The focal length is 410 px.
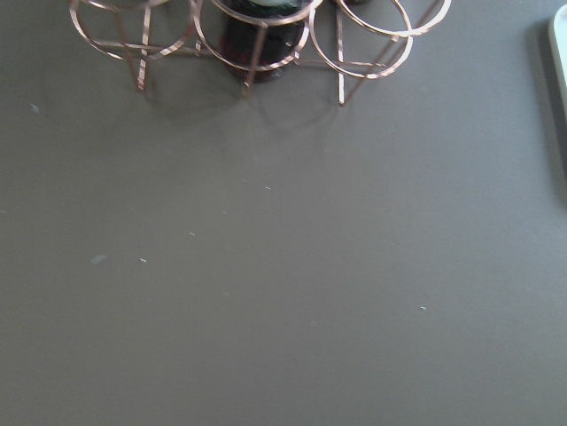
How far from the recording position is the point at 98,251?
1.070ft

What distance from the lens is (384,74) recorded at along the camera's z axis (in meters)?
0.396

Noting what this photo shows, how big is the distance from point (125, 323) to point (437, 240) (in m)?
0.279

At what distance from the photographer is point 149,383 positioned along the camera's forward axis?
0.318 meters

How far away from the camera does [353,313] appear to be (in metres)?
0.356

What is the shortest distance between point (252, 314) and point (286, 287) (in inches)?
1.42

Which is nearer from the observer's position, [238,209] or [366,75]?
[238,209]

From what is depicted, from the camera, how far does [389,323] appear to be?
360 mm

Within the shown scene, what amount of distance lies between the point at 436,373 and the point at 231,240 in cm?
21.3

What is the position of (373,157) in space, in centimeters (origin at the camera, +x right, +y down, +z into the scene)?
(8.3, -5.4, 38.2)

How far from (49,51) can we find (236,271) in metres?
0.241

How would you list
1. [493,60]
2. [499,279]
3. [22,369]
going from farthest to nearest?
[493,60] > [499,279] > [22,369]

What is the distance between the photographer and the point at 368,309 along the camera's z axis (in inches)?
14.12

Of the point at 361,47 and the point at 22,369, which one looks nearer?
the point at 22,369

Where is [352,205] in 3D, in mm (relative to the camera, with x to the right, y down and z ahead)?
(61, -9, 371)

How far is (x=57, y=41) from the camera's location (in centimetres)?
34.7

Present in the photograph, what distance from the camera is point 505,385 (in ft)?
1.217

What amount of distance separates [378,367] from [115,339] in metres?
0.217

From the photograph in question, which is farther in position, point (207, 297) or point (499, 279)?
point (499, 279)

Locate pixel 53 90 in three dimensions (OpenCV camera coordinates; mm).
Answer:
(-190, -103, 340)

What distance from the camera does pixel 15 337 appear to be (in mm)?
306

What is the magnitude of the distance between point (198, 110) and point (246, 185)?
7.9cm

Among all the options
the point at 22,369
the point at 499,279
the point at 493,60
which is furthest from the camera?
the point at 493,60
